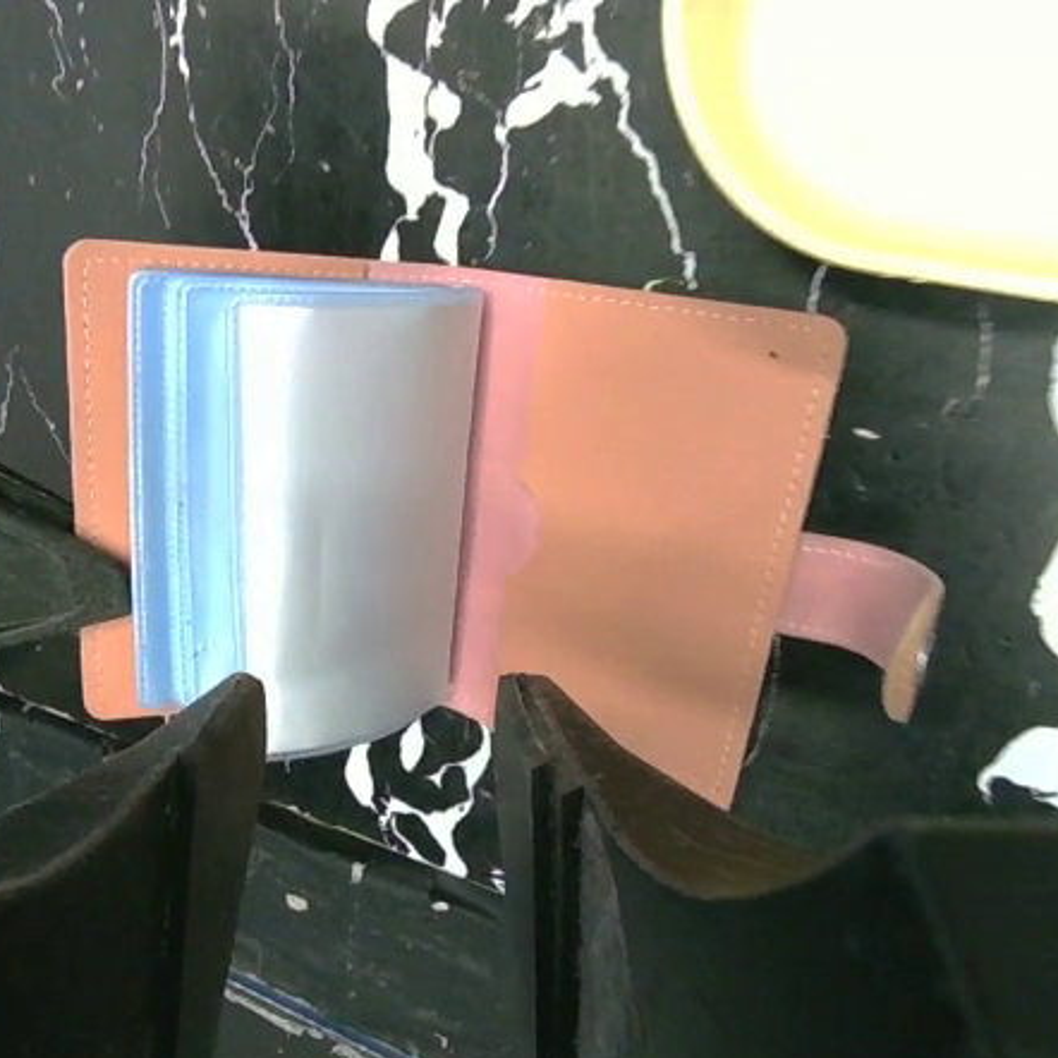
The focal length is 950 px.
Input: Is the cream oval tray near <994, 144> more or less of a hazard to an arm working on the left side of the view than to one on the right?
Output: less
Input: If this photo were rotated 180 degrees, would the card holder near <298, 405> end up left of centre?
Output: no
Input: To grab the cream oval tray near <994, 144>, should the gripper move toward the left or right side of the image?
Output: right
